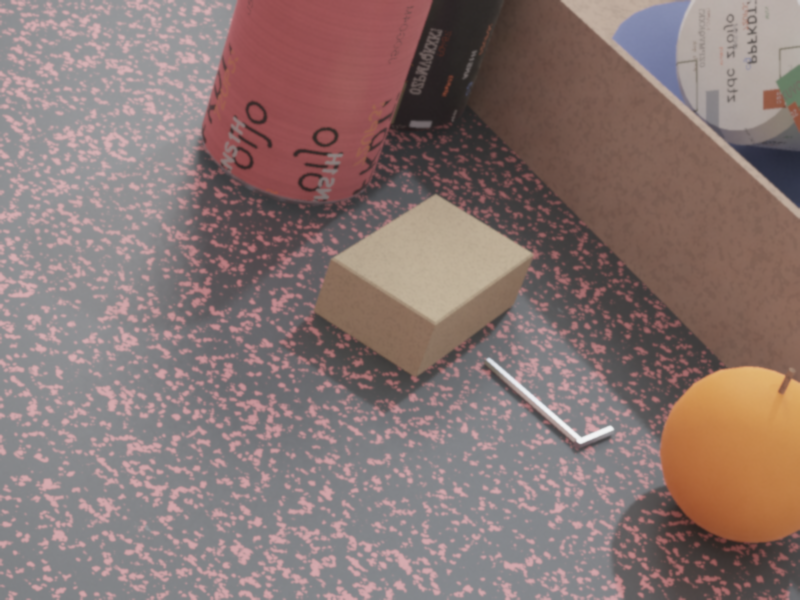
**Question:** The box located at (422,284) and the hex key located at (544,410): distance? Answer in cm. Roughly is fine.
**Answer:** 7

**Question:** How far away does the box located at (422,284) sit from the point where this was shot? Answer in cm. Roughly is fine.
**Answer:** 80

**Question:** Need depth of the hex key located at (544,410) from the camera. Answer in cm. Roughly is fine.
**Answer:** 80

**Question:** Camera-to-point at (435,109) range? Answer in cm. Roughly is fine.
**Answer:** 94

**Question:** What's the distance to the point at (393,541) from the camera position? Answer in cm. Roughly is fine.
**Answer:** 72

**Question:** In this photo, does the point at (304,183) lie less than 40 centimetres from the point the shot was taken from? True or false?
**Answer:** False

**Question:** Which is the more distant of the point at (599,3) and the point at (704,363)?
**Answer:** point at (599,3)

